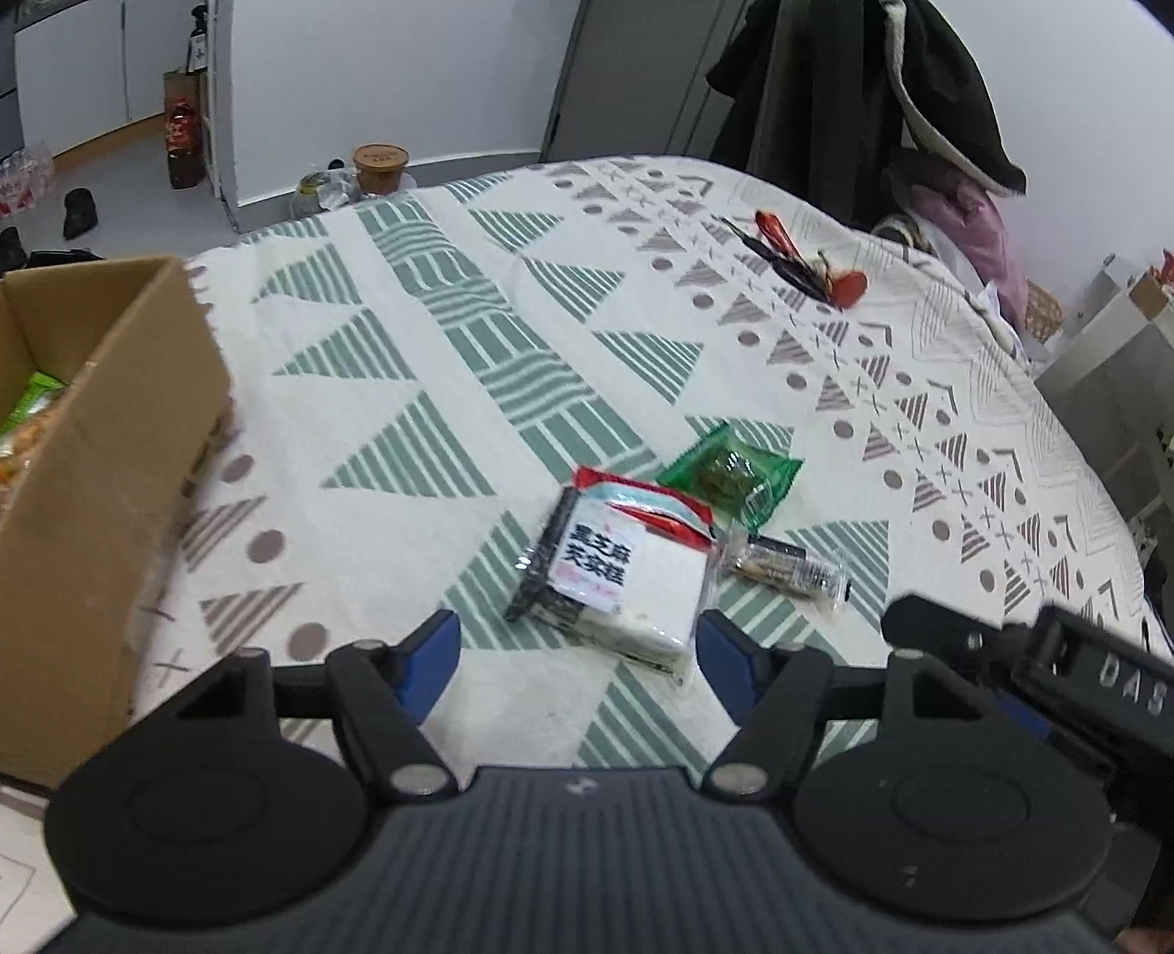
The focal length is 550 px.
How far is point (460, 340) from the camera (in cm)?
30.2
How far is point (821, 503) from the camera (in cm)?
28.3
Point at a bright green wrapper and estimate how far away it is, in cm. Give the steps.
Pixel: (743, 481)
Opposite edges: (688, 450), (783, 499)
Size in pixels = sqrt((783 - 688)^2 + (499 - 450)^2) = 107 px
Physical size ≈ 5.2 cm
Distance from the camera = focal length * physical size / size in pixels = 550 * 5.2 / 107 = 26.7 cm
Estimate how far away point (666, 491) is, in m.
0.253
